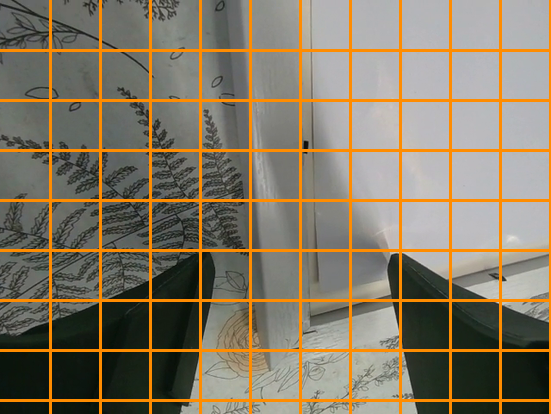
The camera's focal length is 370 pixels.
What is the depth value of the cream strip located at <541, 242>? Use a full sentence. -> The estimated depth of the cream strip located at <541, 242> from the camera is 20 centimetres.
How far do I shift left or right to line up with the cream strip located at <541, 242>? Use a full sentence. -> I need to move sideways to line up with the cream strip located at <541, 242>, and the move is 13 centimetres right.
